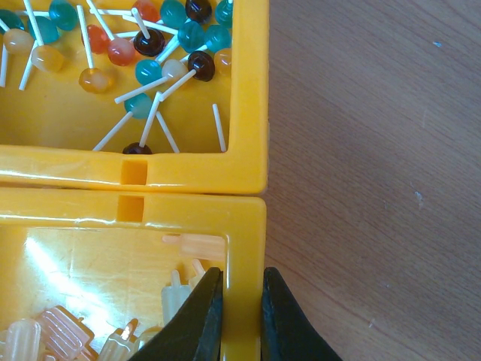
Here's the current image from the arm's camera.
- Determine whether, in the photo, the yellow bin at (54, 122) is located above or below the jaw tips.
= Above.
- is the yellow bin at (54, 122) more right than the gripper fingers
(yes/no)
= No.
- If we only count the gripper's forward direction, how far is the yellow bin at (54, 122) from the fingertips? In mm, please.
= 85
